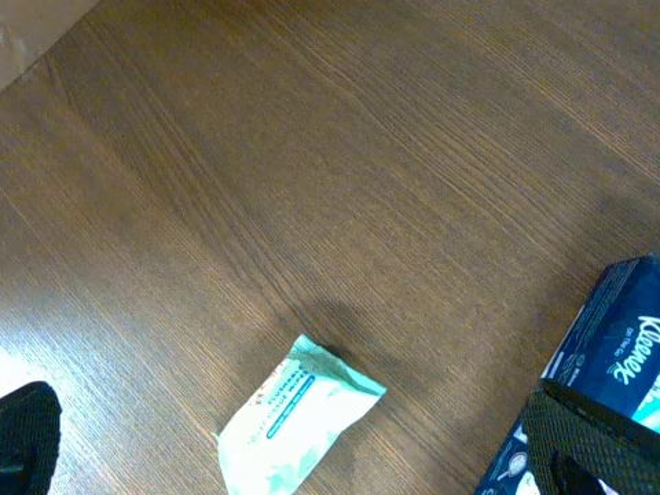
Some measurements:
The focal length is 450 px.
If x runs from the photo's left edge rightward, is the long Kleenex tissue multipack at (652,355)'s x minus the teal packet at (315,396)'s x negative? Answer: No
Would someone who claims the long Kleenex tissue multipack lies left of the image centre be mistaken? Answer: Yes
